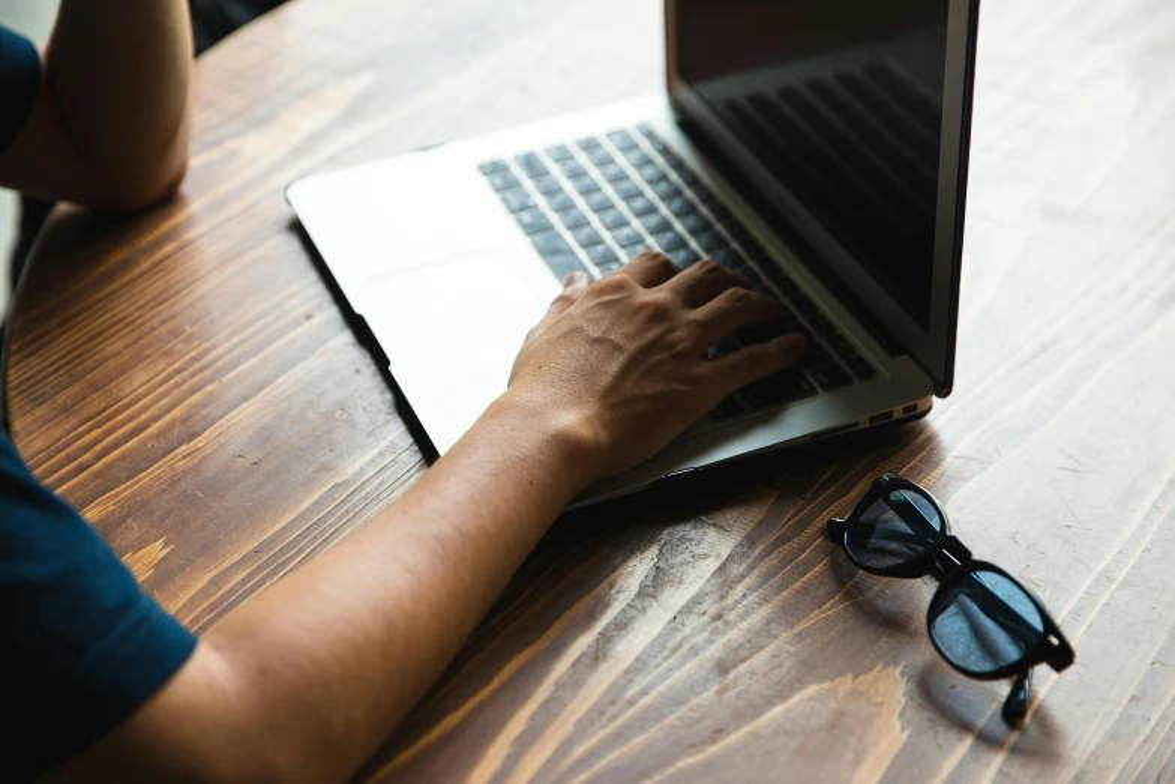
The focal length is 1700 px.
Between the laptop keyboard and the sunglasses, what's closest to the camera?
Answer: In the depth comparison of the laptop keyboard and the sunglasses, the closer one is the sunglasses.
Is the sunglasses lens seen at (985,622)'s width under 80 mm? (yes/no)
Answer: Yes
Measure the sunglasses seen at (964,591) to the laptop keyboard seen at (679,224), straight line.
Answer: The Euclidean distance from the sunglasses seen at (964,591) to the laptop keyboard seen at (679,224) measures 303 mm.
